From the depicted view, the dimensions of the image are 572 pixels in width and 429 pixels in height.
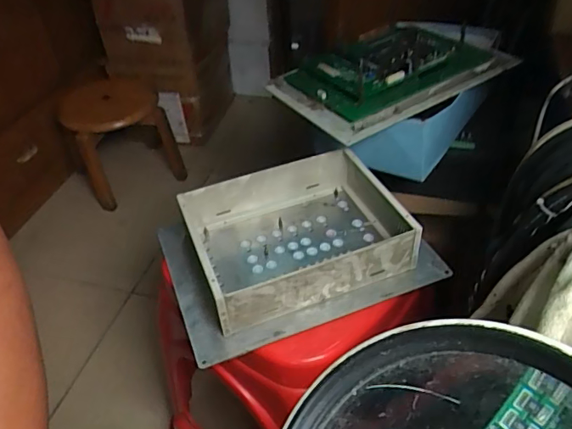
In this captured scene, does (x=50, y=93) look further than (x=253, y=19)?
No

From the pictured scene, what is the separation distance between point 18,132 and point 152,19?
463 mm

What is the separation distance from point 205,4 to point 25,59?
525 millimetres

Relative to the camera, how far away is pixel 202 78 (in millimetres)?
1657

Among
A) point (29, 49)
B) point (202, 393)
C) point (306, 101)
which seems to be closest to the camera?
point (306, 101)

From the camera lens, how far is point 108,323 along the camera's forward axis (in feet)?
3.758

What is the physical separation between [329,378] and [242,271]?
1.531 feet

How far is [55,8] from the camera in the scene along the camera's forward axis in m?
1.268

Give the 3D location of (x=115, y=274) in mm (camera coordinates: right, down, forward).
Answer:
(-423, 149, 1227)

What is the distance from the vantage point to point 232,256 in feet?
2.041

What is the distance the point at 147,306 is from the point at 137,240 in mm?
214

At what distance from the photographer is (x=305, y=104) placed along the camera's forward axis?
68.2 centimetres

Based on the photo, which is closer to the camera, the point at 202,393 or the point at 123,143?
the point at 202,393

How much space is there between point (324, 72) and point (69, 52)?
915 millimetres

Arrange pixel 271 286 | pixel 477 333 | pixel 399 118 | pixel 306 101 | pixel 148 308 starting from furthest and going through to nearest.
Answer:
pixel 148 308
pixel 306 101
pixel 399 118
pixel 271 286
pixel 477 333

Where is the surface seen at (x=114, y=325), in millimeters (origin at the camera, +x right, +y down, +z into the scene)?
(-393, 256, 1135)

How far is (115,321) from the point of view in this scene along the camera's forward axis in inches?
44.86

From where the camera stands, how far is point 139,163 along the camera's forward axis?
4.796 feet

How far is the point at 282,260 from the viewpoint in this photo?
60.1cm

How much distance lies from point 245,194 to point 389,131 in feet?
0.654

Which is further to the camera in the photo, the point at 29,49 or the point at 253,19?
the point at 253,19

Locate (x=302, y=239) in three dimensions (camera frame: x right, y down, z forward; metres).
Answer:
(0.021, 0.032, 0.625)

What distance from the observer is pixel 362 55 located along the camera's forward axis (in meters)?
0.699
